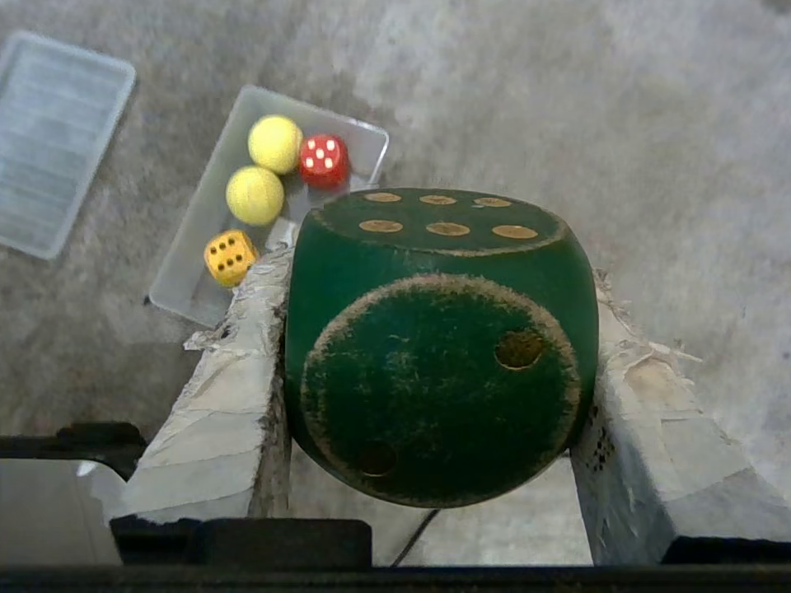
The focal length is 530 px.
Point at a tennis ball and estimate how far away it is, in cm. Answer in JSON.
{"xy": [275, 137], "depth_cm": 60.5}
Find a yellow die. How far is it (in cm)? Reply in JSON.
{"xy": [231, 254], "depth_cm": 59.4}
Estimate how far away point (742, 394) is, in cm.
59.4
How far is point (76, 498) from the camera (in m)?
0.368
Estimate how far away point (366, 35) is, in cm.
68.5
